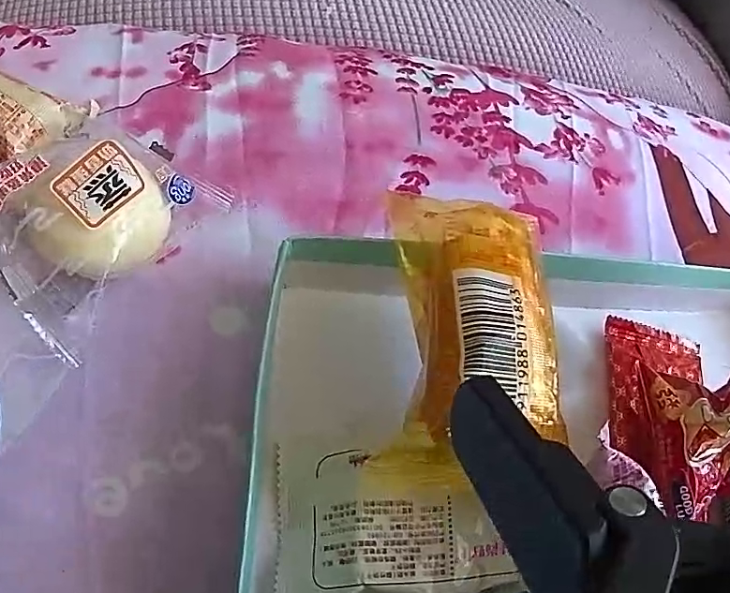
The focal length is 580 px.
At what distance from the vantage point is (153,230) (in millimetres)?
206

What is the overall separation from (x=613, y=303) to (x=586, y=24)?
0.937ft

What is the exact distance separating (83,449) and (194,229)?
10.7 cm

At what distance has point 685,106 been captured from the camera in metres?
0.430

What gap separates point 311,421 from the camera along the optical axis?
205mm

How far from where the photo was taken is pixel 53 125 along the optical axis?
0.718 ft

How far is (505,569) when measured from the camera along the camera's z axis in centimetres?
17.0

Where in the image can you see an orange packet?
(489, 298)

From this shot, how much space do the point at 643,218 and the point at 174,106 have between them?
27.2cm

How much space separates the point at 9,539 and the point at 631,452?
230 mm

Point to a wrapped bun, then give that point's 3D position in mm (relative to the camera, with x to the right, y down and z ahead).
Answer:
(96,214), at (-94, -28, 185)

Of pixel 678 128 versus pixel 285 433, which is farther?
pixel 678 128

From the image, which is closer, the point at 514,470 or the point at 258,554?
the point at 514,470

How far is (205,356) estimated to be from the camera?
211 mm

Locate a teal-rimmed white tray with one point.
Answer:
(268,326)

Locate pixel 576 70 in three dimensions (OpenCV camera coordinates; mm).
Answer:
(167, -159, 390)

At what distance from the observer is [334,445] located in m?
0.200

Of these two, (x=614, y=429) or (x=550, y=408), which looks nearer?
(x=550, y=408)

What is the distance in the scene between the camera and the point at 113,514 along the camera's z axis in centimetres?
17.1

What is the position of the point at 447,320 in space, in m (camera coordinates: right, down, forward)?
(0.025, 0.008, 0.176)
